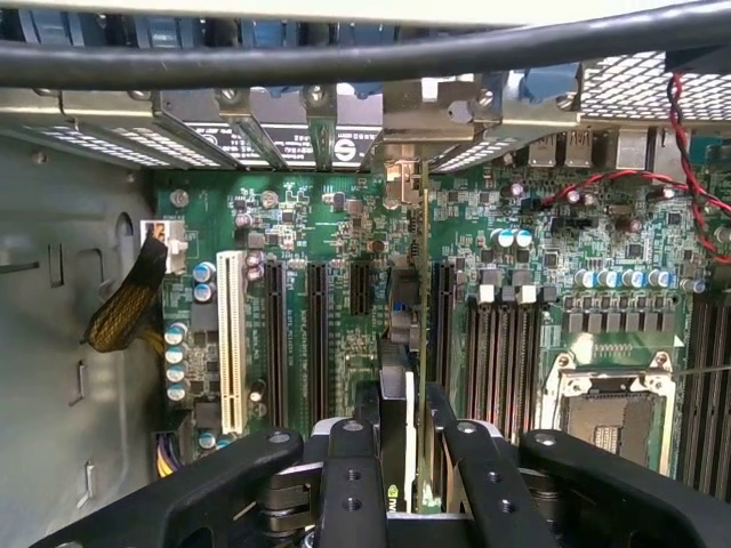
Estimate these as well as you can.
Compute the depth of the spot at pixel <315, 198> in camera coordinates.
0.217 meters
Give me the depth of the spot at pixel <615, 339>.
0.237 meters
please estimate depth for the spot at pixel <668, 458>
0.248 meters
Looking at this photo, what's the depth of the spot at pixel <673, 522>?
0.075 meters
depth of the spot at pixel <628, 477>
0.087 meters
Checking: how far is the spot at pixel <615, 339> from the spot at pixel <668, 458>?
0.078 meters
